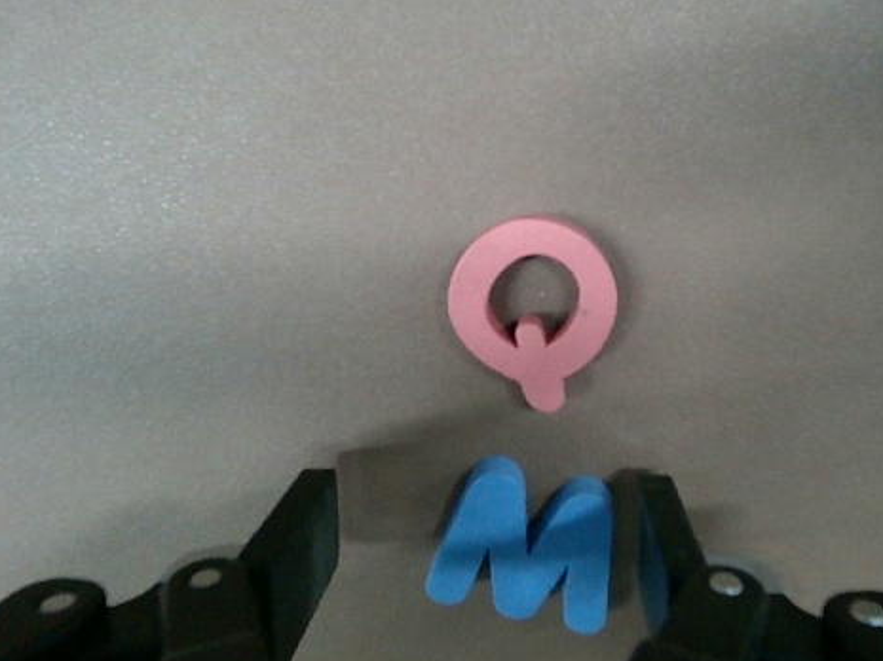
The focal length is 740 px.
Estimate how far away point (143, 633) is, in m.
0.106
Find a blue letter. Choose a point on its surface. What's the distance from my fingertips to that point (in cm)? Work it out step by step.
Where the fingertips would meet: pixel (485, 527), depth ≈ 16.4 cm
Blue letter: pixel (566, 544), depth ≈ 14.8 cm
Forward = object depth - fingertip depth = 14.8 - 16.4 = -1.6 cm
Right of the fingertips ≈ 1.7 cm
Down from the fingertips ≈ -0.3 cm
Straight-line distance = √(forward² + right² + down²) = √((-1.6)² + 1.7² + (-0.3)²) = 2.4 cm
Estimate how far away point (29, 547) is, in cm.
15.9
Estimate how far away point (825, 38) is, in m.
0.141
